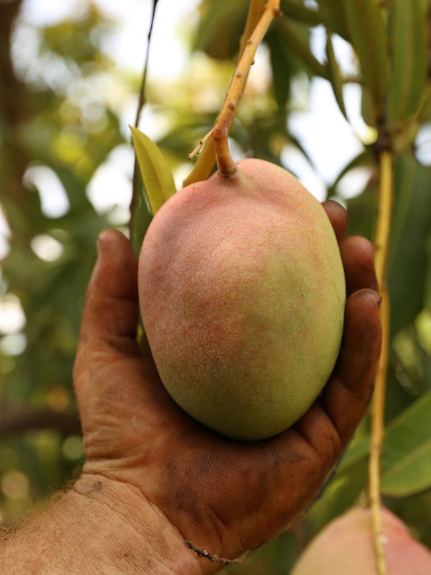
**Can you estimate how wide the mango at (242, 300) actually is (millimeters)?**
90

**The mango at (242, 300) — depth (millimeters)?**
430

